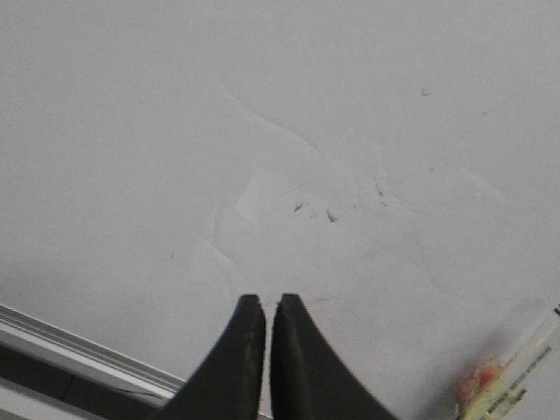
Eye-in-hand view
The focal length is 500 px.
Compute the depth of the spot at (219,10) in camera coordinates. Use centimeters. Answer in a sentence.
It's 21.6 cm away.
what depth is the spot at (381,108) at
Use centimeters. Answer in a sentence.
It's 23.5 cm away.
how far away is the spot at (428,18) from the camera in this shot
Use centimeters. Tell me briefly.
Around 22.3 cm.
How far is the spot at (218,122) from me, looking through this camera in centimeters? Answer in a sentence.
I'd estimate 23.1 cm.
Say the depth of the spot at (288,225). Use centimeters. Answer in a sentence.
The depth is 25.1 cm.
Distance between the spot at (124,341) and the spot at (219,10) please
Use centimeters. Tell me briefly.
About 17.3 cm apart.
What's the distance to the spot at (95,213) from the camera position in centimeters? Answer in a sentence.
The depth is 24.1 cm.
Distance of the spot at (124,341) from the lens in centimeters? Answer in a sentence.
It's 26.5 cm away.
